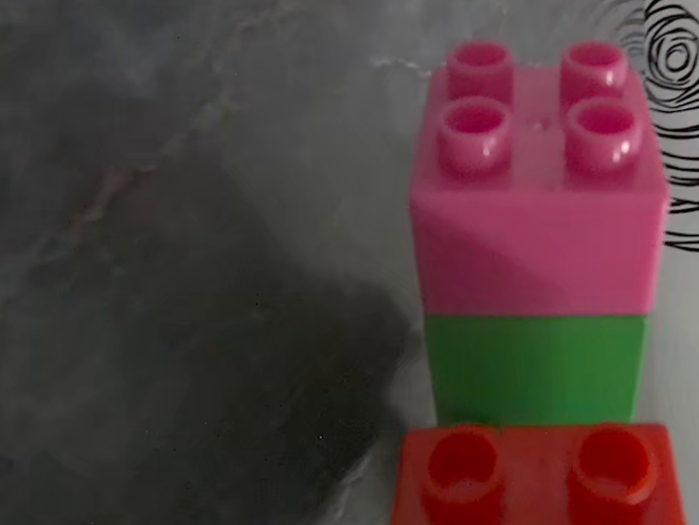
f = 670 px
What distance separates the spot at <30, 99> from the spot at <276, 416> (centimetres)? It's about 5.3 centimeters.
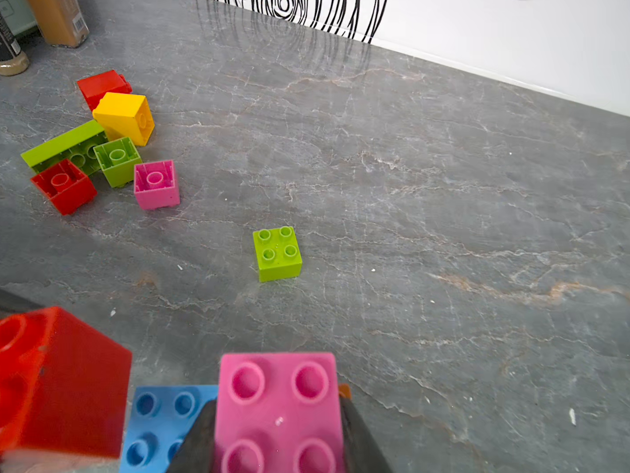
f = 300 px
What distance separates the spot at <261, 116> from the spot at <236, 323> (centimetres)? It's about 22.3 centimeters.
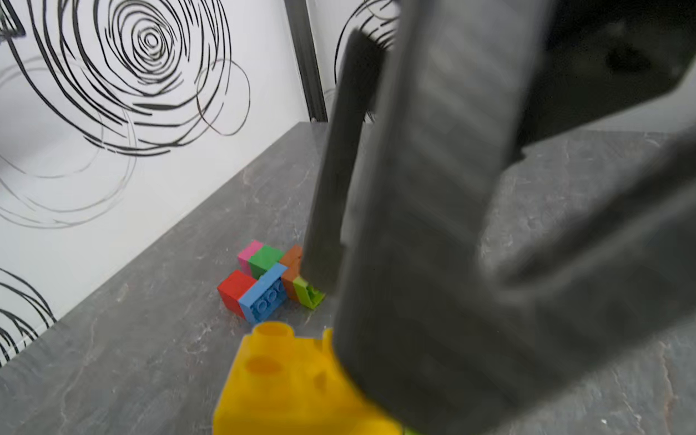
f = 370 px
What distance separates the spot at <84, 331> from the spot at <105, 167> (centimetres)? It's about 21.4 centimeters.
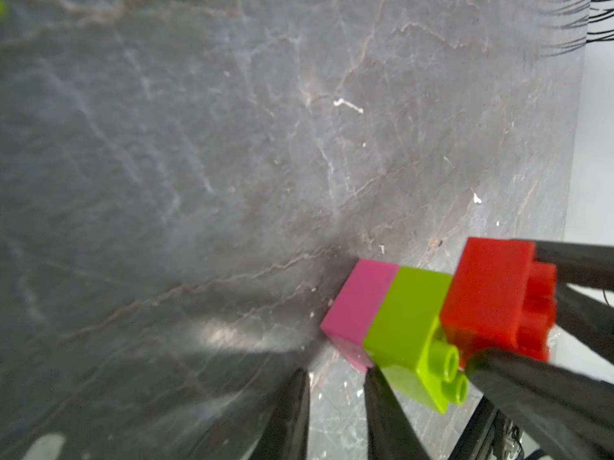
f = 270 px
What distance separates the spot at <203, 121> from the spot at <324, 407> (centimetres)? It's about 10.6 centimeters.
